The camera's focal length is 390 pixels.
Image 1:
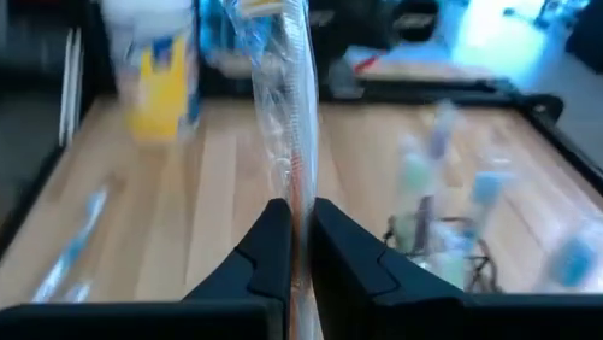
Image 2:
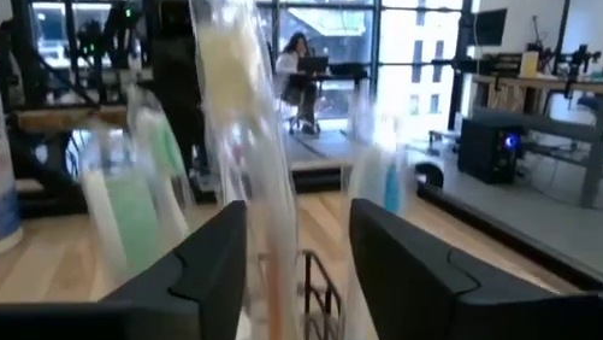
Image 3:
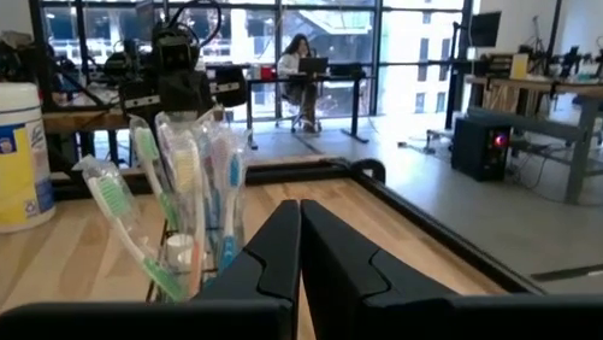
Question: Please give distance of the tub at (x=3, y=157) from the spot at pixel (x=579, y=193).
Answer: They're about 339.4 centimeters apart.

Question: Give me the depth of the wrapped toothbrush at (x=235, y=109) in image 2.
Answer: Maybe 14.6 centimeters.

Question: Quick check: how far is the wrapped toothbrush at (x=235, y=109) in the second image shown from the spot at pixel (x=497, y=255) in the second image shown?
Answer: Around 40.7 centimeters, point to point.

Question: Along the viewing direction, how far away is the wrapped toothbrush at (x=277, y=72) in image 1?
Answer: It's 9.9 centimeters away.

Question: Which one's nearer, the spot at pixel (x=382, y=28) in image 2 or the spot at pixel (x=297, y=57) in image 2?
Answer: The spot at pixel (x=297, y=57) in image 2 is closest.

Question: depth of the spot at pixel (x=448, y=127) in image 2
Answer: Roughly 448.4 centimeters.

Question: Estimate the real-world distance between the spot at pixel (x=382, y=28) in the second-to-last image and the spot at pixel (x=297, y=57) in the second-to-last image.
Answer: My estimate is 143.0 centimeters.

